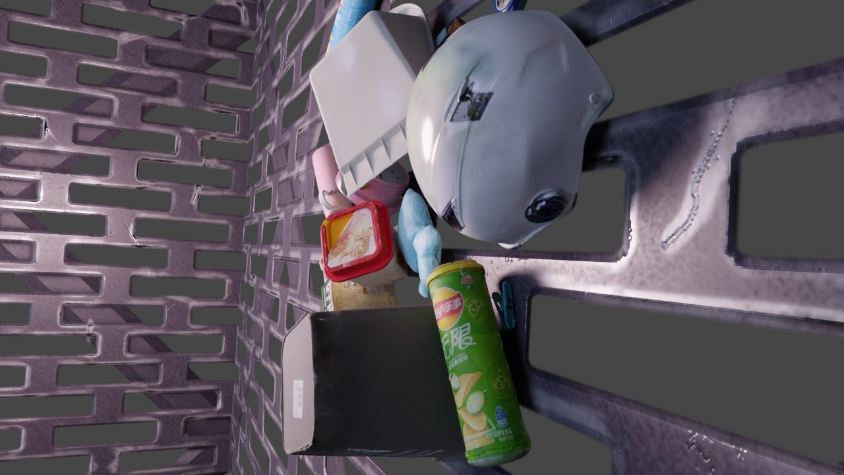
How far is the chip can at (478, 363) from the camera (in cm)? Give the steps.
Edge pixels: (454, 261), (500, 465)
True size across the line of sight ≈ 23.3 cm
Size in the image = √((500 − 454)² + (465 − 261)²) = 209 px
Focal length ≈ 610 px
Depth = focal length × true size ÷ size in the image = 610 × 23.3 ÷ 209 = 68.0 cm
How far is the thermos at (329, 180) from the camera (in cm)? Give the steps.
Edge pixels: (316, 149), (339, 210)
True size across the line of sight ≈ 14.0 cm
Size in the image = √((339 − 316)² + (210 − 149)²) = 65 px
Depth = focal length × true size ÷ size in the image = 610 × 14.0 ÷ 65 = 131.4 cm
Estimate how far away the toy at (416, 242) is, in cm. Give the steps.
Edge pixels: (409, 188), (427, 297)
True size across the line of sight ≈ 16.2 cm
Size in the image = √((427 − 409)² + (297 − 188)²) = 110 px
Depth = focal length × true size ÷ size in the image = 610 × 16.2 ÷ 110 = 89.8 cm
